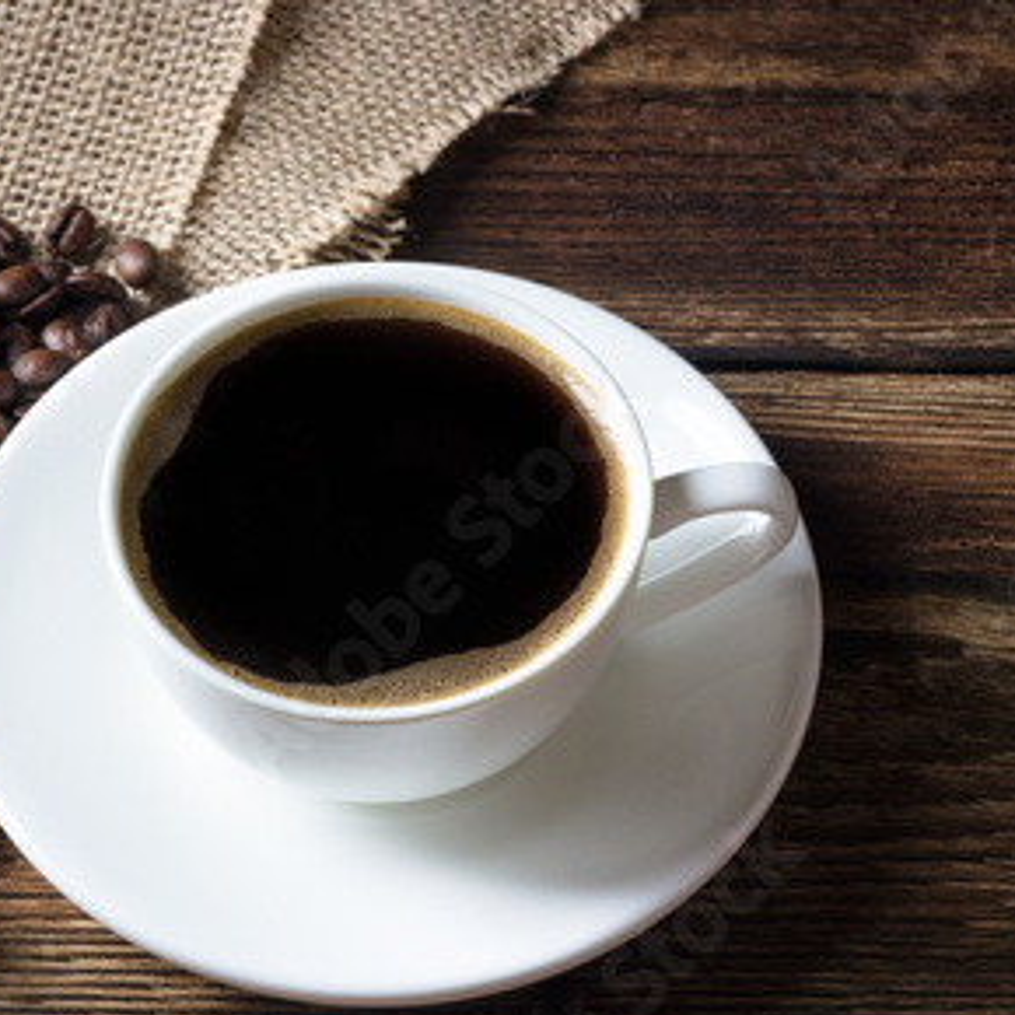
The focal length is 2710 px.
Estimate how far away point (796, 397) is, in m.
0.527
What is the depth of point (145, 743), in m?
0.433
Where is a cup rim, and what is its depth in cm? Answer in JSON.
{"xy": [425, 292], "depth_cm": 44.5}
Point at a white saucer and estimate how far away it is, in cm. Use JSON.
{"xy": [323, 855], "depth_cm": 42.4}
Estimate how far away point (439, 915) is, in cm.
41.7
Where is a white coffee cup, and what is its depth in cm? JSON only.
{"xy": [502, 698], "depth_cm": 40.3}
